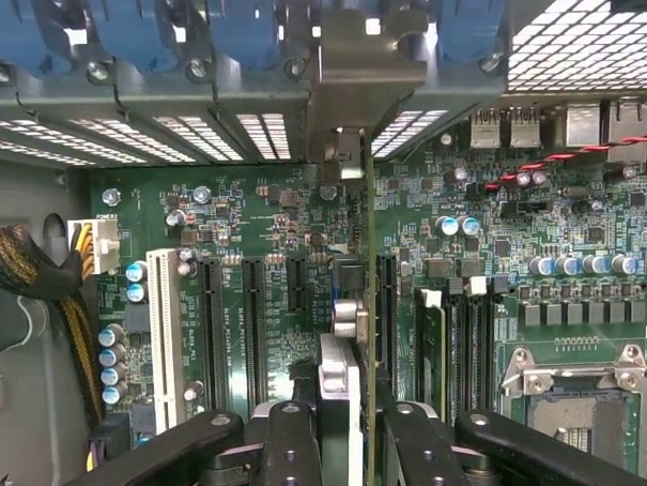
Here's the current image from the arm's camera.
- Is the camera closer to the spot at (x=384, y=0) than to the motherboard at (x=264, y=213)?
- yes
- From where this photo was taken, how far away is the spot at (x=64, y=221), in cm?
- 18.3 centimeters
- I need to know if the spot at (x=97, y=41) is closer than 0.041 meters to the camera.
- no
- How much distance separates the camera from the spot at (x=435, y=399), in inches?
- 7.5 inches
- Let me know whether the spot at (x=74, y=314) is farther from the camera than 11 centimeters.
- yes
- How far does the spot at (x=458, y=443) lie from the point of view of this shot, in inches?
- 3.9 inches
